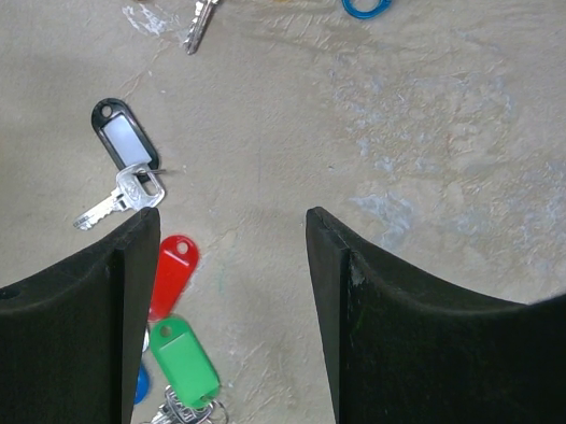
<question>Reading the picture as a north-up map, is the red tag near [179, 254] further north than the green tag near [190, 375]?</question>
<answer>yes</answer>
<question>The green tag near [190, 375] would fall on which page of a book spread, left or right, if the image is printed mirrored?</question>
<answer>right</answer>
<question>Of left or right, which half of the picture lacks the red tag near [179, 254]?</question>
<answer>right</answer>
